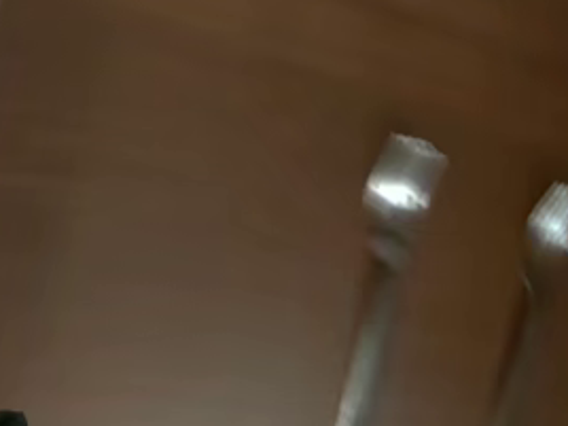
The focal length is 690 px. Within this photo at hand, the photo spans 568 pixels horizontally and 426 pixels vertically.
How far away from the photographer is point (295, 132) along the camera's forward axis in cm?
37.1

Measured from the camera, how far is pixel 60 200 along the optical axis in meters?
0.34

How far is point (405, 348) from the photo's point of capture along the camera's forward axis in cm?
40.2

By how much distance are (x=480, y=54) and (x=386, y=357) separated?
0.623ft

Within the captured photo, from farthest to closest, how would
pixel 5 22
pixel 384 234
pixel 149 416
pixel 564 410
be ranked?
1. pixel 564 410
2. pixel 384 234
3. pixel 149 416
4. pixel 5 22

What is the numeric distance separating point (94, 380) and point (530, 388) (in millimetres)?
269

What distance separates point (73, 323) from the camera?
0.34 metres

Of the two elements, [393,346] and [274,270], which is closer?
[274,270]

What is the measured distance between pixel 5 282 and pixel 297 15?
19.6 cm

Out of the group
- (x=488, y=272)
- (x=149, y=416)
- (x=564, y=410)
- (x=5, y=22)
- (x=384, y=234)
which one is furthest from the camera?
(x=564, y=410)

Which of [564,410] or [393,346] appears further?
[564,410]

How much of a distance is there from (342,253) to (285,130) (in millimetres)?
75

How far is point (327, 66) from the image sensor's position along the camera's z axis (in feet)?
1.23

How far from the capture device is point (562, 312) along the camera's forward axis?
0.44m

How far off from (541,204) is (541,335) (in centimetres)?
8.6

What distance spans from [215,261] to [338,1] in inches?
6.14

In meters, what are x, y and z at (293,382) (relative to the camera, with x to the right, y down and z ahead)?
(0.007, 0.093, 0.380)

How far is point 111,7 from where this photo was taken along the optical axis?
33.7 centimetres

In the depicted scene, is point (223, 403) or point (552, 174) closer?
point (223, 403)

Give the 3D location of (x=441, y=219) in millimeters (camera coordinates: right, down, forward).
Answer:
(95, 4, 404)

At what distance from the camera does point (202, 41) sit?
0.35 meters

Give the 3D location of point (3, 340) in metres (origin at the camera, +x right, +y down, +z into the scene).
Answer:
(-0.128, 0.058, 0.333)

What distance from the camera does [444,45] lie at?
0.40 metres
